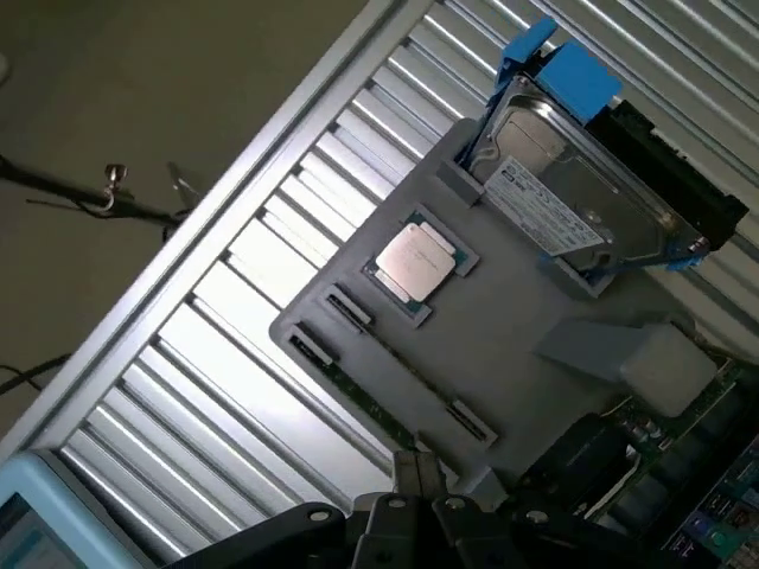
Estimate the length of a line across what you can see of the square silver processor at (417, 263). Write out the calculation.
Actual size ≈ 4.3 cm
Edge pixels: (391, 240), (439, 284)
Apparent size = sqrt((439 - 391)^2 + (284 - 240)^2) = 65 px
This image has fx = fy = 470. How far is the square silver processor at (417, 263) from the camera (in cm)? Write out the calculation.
Distance from the camera = focal length * actual size / apparent size = 470 * 4.3 / 65 = 31.1 cm
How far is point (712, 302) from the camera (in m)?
0.324
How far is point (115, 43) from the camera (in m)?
1.230
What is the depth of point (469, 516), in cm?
10.1
